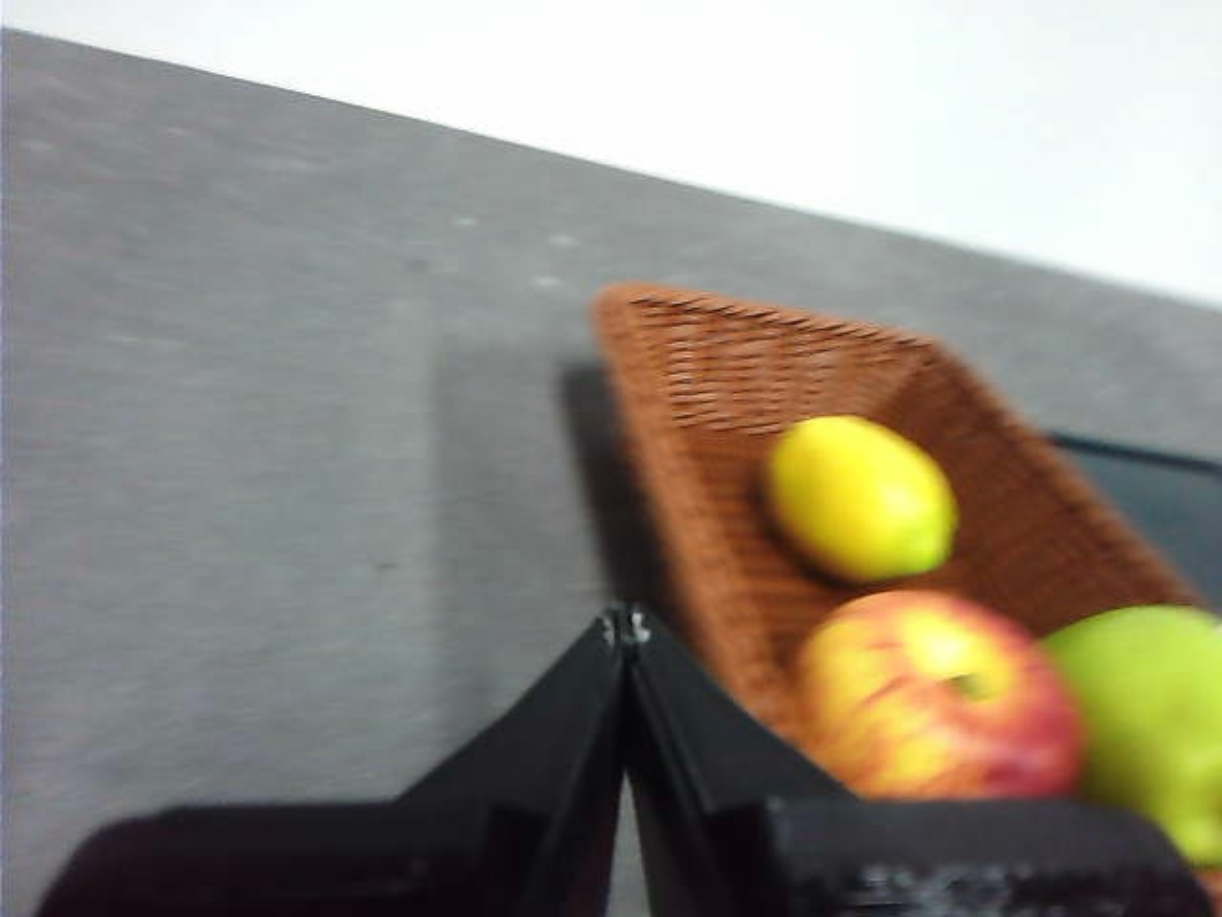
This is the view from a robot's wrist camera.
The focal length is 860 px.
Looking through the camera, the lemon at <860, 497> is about 31 centimetres away.
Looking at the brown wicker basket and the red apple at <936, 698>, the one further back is the brown wicker basket.
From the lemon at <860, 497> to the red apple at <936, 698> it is 11 centimetres.
